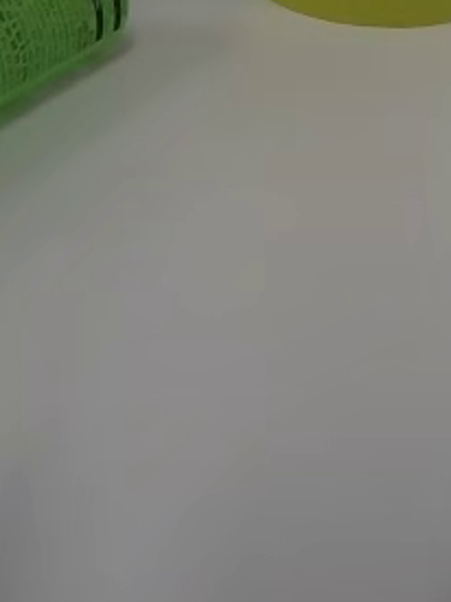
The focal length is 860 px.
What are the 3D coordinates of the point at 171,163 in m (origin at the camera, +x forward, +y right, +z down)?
(0.358, -0.023, -0.058)

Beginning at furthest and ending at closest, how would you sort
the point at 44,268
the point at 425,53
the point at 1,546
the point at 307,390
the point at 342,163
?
the point at 425,53 > the point at 342,163 > the point at 44,268 > the point at 307,390 > the point at 1,546

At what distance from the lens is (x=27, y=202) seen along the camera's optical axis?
337 mm

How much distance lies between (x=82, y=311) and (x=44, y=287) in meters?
0.02

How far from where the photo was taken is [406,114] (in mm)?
385

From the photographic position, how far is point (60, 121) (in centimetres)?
38.0

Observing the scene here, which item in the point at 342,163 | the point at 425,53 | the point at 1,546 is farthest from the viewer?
the point at 425,53

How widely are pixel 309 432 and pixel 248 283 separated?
0.213ft

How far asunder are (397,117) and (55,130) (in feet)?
0.51

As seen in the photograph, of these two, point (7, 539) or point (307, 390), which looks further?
point (307, 390)

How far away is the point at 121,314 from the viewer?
29.4 centimetres

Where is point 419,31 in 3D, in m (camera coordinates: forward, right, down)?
(0.447, 0.105, -0.145)

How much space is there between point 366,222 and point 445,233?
0.098 ft

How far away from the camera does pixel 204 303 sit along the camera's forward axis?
0.30 metres

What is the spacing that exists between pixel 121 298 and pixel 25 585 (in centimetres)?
10.2

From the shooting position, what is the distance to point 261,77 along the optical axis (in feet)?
1.34

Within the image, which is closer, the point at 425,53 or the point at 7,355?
the point at 7,355

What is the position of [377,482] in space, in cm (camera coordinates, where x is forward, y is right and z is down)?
(24.8, 4.2, 4.9)

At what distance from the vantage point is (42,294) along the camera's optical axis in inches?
11.82

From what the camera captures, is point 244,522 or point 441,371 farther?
point 441,371

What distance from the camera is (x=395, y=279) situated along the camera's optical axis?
307 millimetres

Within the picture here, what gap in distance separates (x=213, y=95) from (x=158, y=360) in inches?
6.50

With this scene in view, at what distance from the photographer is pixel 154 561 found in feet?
0.76
